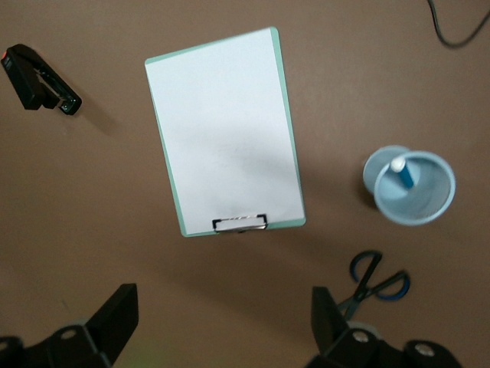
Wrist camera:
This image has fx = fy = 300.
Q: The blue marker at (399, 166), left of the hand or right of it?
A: Right!
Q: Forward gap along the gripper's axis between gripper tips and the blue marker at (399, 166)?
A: That'd be 6.9 in.
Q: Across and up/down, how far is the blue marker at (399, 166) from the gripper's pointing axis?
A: Move the gripper 7.3 in to the right and 2.4 in up.
